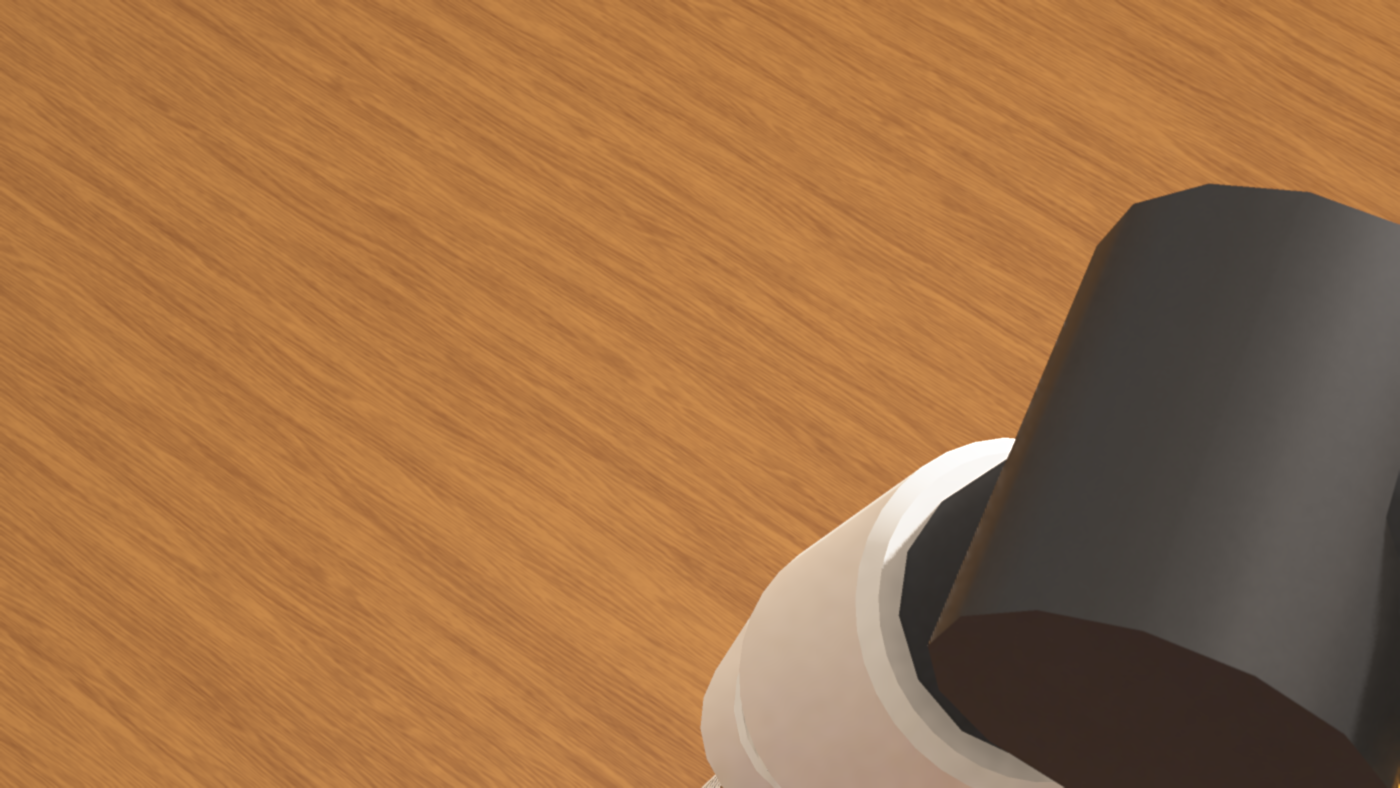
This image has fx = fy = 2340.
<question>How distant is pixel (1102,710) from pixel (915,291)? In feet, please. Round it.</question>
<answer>5</answer>
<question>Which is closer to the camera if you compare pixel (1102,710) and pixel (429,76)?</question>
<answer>pixel (1102,710)</answer>
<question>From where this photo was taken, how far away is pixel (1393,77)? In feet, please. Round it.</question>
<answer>6</answer>
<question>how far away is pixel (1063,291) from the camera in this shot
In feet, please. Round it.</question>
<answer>6</answer>
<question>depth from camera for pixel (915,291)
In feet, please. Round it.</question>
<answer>6</answer>
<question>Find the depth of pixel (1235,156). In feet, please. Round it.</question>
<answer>6</answer>
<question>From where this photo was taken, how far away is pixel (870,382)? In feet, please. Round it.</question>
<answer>6</answer>
